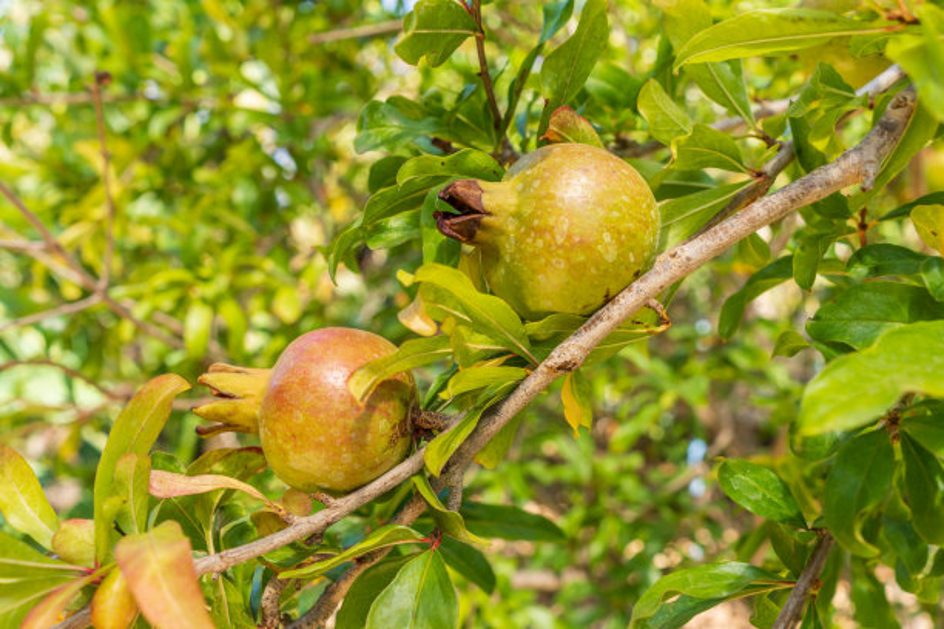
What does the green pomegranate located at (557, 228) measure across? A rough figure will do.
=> 60 millimetres
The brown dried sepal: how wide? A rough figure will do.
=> 22 millimetres
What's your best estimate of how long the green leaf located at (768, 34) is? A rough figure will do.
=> 69 millimetres
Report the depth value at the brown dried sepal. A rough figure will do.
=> 376 millimetres
